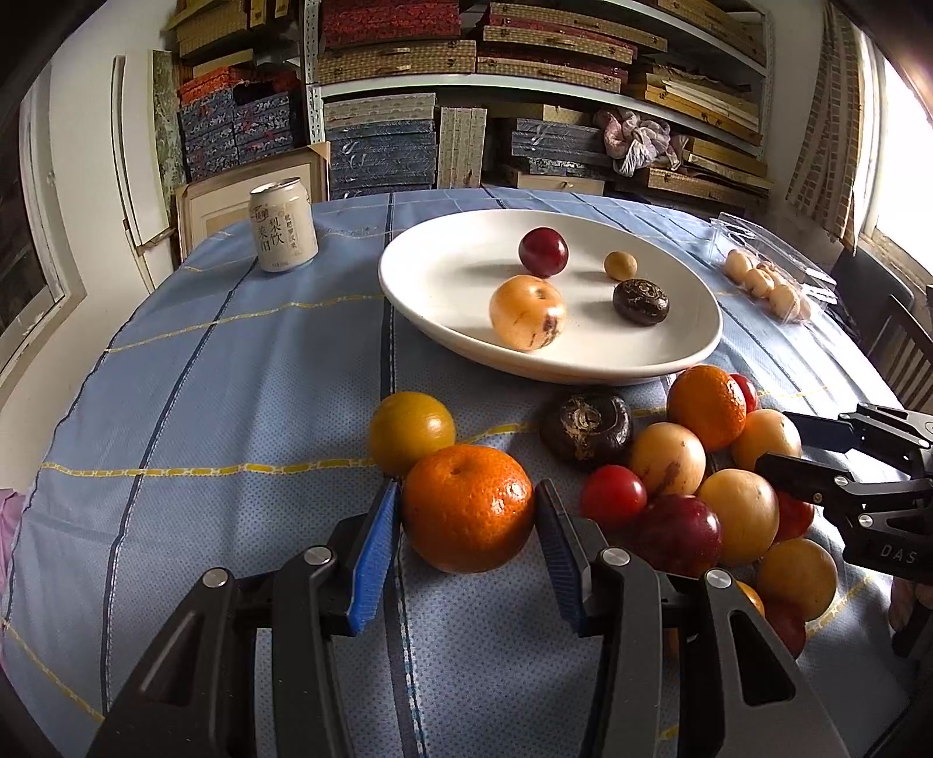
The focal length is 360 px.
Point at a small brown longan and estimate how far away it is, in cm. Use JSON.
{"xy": [620, 266], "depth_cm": 27.5}
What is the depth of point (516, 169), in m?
1.139
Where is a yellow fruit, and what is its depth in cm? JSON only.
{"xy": [411, 432], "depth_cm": 13.5}
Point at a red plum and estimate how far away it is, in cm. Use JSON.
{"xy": [544, 251], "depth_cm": 26.4}
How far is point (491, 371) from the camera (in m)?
0.209
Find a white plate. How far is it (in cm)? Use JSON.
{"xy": [444, 304], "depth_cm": 24.8}
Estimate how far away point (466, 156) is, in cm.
110.2
